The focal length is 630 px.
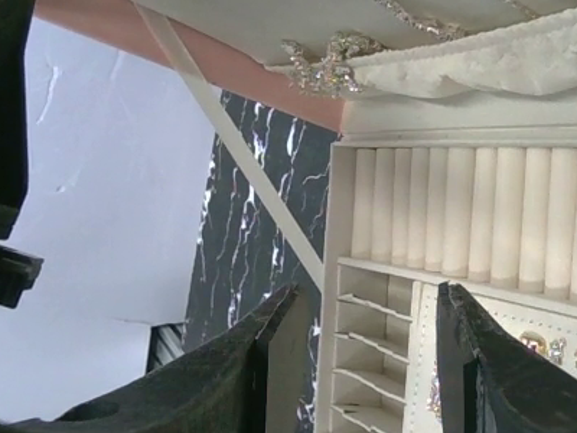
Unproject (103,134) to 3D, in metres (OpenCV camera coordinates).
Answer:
(-0.183, -0.082, 0.676)

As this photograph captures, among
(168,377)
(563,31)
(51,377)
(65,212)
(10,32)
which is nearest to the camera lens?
(168,377)

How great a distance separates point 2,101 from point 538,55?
0.162 metres

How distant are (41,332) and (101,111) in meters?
0.248

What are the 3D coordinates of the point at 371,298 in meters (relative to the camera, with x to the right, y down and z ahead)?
(0.044, 0.043, 0.325)

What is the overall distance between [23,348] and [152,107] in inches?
11.41

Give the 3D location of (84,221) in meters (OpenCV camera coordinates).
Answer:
(-0.208, 0.005, 0.700)

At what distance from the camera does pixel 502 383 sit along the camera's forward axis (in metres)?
0.079

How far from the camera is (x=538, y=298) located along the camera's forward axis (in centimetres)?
23.0

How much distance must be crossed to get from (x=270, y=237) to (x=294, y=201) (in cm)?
5.1

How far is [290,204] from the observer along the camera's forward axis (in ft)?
1.755

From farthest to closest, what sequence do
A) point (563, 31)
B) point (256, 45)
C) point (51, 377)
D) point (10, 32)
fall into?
point (51, 377)
point (256, 45)
point (10, 32)
point (563, 31)

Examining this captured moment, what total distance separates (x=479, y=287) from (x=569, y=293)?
0.138ft

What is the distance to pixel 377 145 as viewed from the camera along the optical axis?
314mm

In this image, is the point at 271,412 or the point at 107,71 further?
the point at 107,71

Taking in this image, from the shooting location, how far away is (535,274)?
23.8 centimetres

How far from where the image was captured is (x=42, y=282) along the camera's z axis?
702 millimetres

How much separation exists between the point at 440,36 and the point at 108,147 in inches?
20.68

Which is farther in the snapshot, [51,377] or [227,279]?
[51,377]

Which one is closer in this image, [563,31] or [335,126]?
[563,31]

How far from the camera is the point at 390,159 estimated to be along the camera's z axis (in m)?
0.315

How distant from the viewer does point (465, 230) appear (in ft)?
0.895

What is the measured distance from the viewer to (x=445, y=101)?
0.879 ft
